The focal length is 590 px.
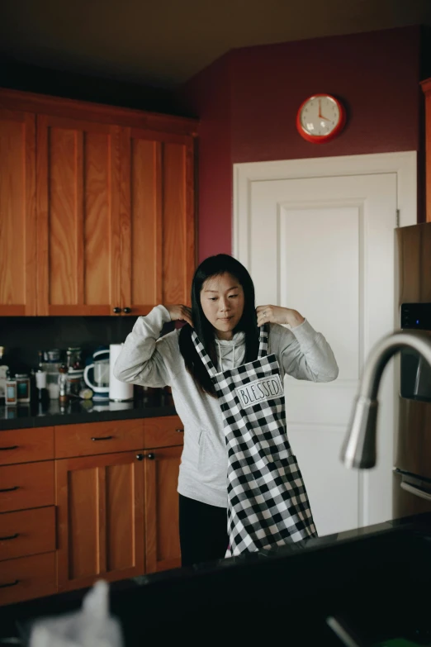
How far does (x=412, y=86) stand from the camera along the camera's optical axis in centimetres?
266

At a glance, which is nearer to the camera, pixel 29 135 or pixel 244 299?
pixel 244 299

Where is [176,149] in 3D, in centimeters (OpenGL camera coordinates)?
(-21, 92, -313)

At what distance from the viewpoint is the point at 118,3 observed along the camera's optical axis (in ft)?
8.16

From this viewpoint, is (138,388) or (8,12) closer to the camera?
(8,12)

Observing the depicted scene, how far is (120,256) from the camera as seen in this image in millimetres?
2969

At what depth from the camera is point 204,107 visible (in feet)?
10.4

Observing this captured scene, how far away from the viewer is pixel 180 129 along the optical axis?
10.3 ft

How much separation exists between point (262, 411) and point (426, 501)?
3.43 ft

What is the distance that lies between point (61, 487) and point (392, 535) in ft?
5.64

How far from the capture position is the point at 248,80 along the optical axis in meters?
2.91

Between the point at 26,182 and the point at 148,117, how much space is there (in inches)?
28.6

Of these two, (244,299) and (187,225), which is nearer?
(244,299)

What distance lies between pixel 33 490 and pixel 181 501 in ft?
3.17

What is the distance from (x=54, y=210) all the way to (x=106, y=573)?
1.70 metres

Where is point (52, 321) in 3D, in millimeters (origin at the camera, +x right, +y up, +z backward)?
(-871, 13, -3156)

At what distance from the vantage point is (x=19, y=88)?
314 centimetres

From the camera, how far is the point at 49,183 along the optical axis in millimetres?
2818

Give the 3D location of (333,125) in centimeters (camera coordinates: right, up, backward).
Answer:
(55, 92, -274)

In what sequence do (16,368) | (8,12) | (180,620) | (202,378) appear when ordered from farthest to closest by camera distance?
1. (16,368)
2. (8,12)
3. (202,378)
4. (180,620)

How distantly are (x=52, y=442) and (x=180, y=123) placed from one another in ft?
5.75

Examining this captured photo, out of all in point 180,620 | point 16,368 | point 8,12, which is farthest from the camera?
point 16,368

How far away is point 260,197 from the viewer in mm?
2896
